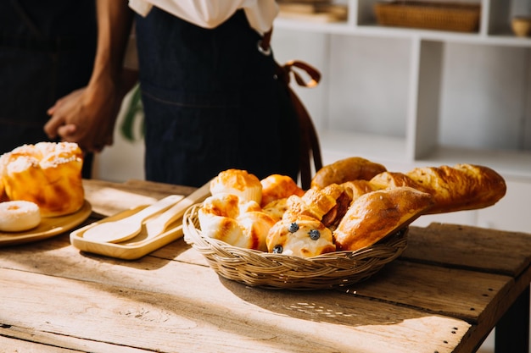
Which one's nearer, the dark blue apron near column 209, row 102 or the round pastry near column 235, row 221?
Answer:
The round pastry.
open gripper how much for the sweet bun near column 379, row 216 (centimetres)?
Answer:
6.6 cm.
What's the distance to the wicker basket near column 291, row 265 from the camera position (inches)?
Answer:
66.6 in.
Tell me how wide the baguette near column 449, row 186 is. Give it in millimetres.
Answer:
70 mm.
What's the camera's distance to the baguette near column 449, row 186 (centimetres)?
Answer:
184.2 cm.
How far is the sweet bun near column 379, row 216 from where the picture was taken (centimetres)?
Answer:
173.2 cm.
